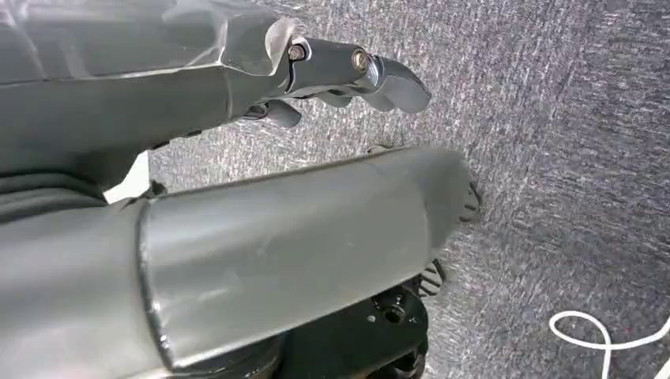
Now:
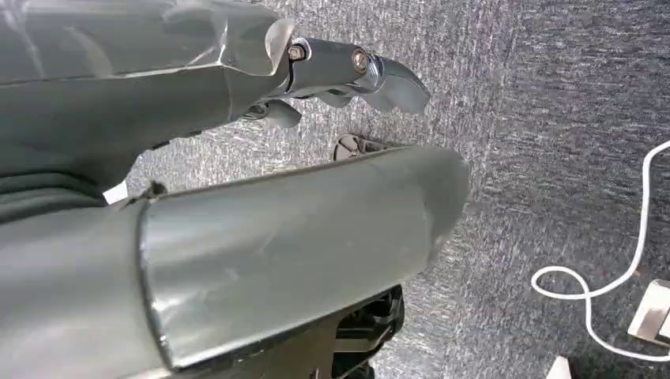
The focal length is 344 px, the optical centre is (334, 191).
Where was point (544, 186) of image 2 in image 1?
[579, 229]
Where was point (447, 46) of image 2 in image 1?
[497, 70]
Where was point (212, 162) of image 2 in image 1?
[236, 152]
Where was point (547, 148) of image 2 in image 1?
[588, 191]
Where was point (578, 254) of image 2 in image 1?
[605, 304]
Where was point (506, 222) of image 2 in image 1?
[531, 259]
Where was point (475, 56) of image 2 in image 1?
[526, 84]
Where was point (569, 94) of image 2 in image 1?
[623, 139]
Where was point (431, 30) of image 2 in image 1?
[482, 51]
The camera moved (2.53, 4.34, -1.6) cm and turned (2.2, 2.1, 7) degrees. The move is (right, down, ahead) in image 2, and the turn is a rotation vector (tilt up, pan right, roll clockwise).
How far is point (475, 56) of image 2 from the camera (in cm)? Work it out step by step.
Same point in image 1: (526, 84)
Lens distortion: small
With the camera's turn undone = (526, 84) rotated by (-2.2, -2.1, -7) degrees = (495, 79)
Disparity in y = 79 - 56 = 23 px
Pixels from centre = 79 - 191 = -112 px
Depth = (focal length * move down - pixels from centre * move ahead) / disparity = (344 * 4.34 - (-112) * (-1.6)) / 23 = (1492.96 - 179.2) / 23 = 1313.76 / 23 = 57.1 cm
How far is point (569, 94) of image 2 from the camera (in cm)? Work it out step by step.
Same point in image 1: (623, 139)
Lens distortion: small
With the camera's turn undone = (623, 139) rotated by (-2.2, -2.1, -7) degrees = (593, 121)
Disparity in y = 121 - 94 = 27 px
Pixels from centre = 121 - 191 = -70 px
Depth = (focal length * move down - pixels from centre * move ahead) / disparity = (344 * 4.34 - (-70) * (-1.6)) / 27 = (1492.96 - 112) / 27 = 1380.96 / 27 = 51.1 cm
